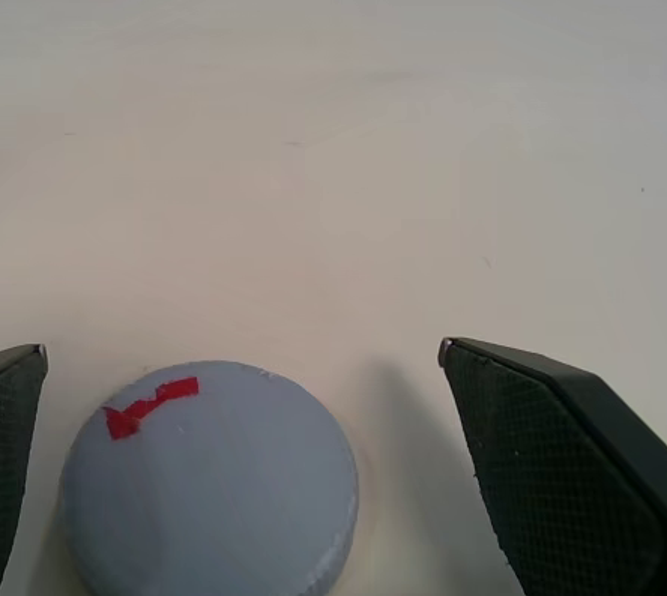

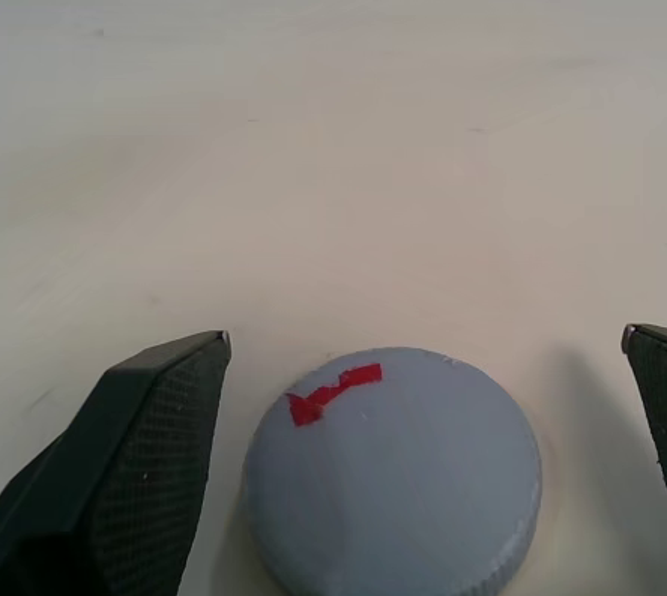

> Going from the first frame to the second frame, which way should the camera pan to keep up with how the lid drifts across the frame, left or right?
right
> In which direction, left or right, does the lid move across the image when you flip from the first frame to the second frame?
right
